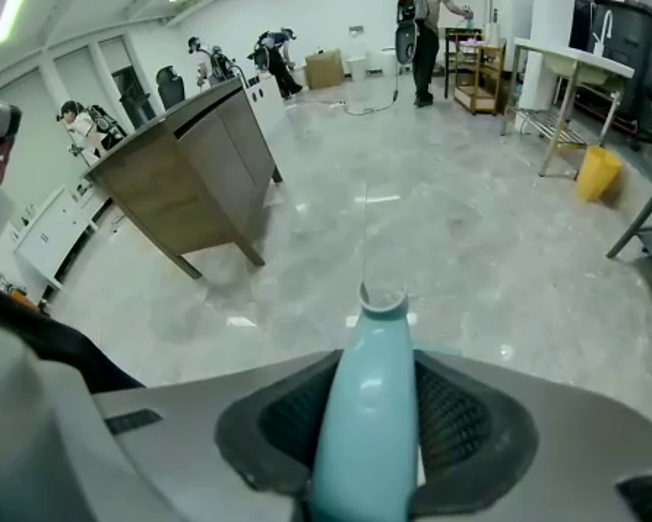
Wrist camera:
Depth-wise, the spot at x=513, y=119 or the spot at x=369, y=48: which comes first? the spot at x=513, y=119
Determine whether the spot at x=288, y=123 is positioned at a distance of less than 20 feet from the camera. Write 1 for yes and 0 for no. 1
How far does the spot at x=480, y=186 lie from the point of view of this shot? ~3.3 feet
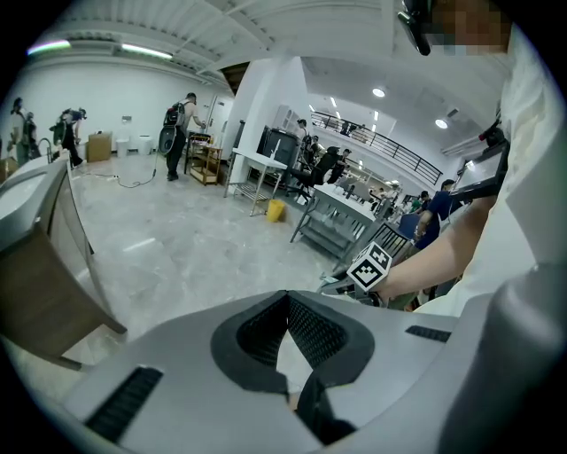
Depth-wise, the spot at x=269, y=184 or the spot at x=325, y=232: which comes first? the spot at x=325, y=232
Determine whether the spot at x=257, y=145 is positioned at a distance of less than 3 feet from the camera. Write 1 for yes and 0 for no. 0
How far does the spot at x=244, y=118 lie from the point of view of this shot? ~7.1 feet
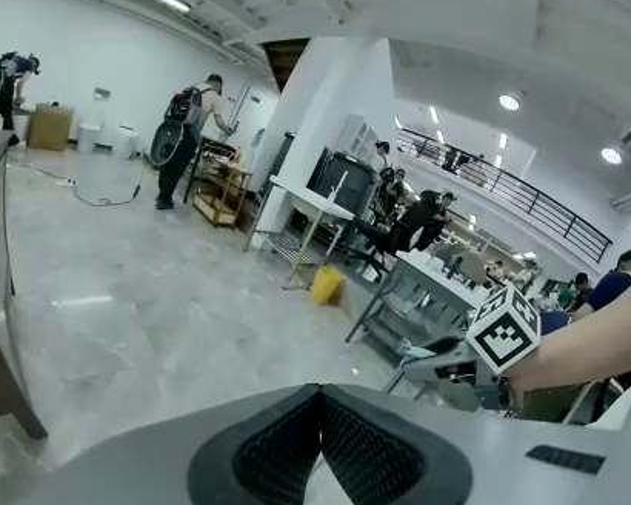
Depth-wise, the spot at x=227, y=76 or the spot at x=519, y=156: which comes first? the spot at x=227, y=76
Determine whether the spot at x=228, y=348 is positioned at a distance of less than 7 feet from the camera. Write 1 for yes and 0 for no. 1
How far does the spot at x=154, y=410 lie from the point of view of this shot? ~2.1 feet
